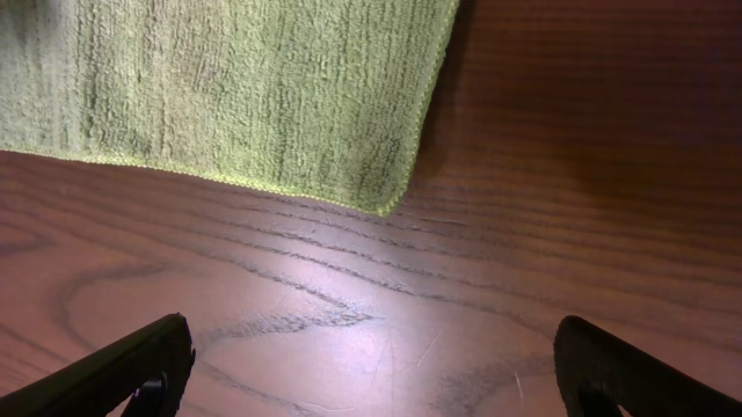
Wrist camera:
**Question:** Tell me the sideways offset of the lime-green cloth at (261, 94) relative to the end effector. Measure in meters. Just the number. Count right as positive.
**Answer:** -0.046

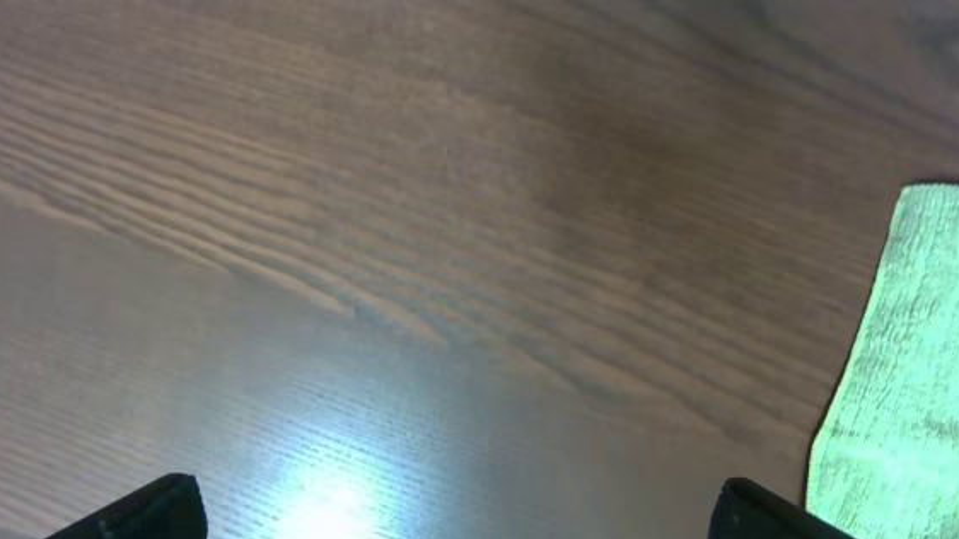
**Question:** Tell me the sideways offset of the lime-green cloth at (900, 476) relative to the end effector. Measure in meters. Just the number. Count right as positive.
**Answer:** 0.251

